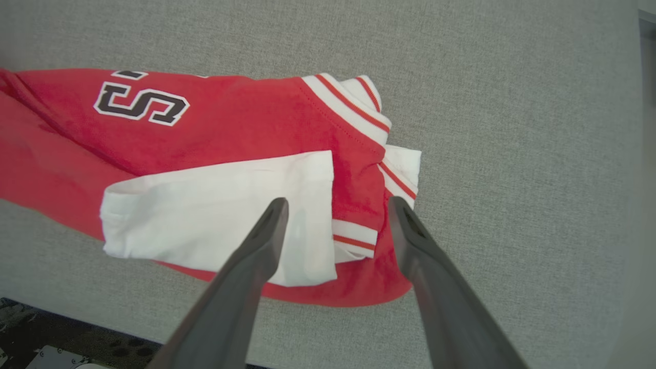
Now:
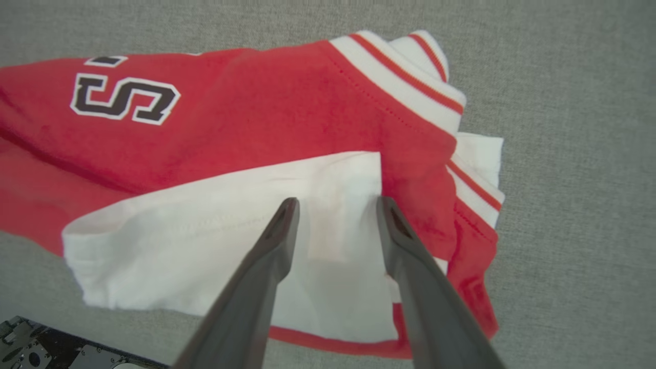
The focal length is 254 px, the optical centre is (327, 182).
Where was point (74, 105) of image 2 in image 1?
[97, 106]
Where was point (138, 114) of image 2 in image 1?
[154, 116]
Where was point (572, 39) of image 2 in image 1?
[472, 86]
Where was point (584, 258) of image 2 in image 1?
[482, 240]
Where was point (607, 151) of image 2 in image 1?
[496, 164]
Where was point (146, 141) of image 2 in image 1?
[156, 137]
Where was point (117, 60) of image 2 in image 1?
[139, 75]
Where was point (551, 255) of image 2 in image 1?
[458, 237]
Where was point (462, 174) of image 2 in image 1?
[390, 172]
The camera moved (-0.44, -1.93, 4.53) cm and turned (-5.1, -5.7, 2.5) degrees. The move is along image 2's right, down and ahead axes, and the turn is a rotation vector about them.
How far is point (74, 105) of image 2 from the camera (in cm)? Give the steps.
Match in image 1: (97, 106)
Lens distortion: too large to triangulate
Depth by eye ≈ 13.3 cm
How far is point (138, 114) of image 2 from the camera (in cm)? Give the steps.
Match in image 1: (154, 116)
Lens distortion: small
Without the rotation = (154, 116) rotated by (5.1, 5.7, -2.5) degrees = (182, 103)
Shift in x = 182 - 138 = 44 px
Pixels from centre = 182 - 327 = -145 px
Depth = (focal length × move right - pixels from centre × move ahead) / shift = (254 × (-0.44) - (-145) × 4.53) / 44 = (-111.76 - (-656.85)) / 44 = 545.09 / 44 = 12.4 cm
